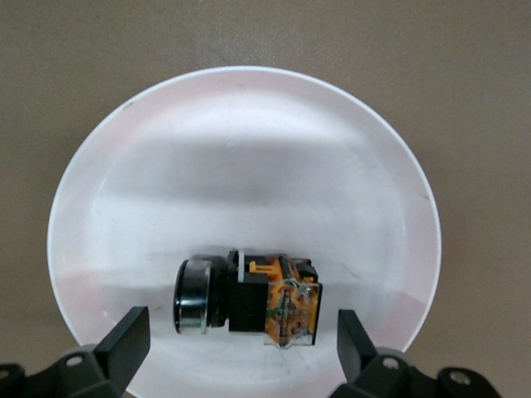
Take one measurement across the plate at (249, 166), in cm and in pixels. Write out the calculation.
Actual size ≈ 17.8 cm
Edges: (47, 232), (440, 232)
Size in the image = 440 - 47 = 393 px
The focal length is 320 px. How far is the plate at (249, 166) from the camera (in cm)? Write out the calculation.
Depth = focal length * actual size / size in the image = 320 * 17.8 / 393 = 14.5 cm
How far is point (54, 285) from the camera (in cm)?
14.8
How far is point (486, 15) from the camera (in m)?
0.144
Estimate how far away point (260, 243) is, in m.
0.167
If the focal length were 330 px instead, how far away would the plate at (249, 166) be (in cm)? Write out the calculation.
Depth = focal length * actual size / size in the image = 330 * 17.8 / 393 = 14.9 cm
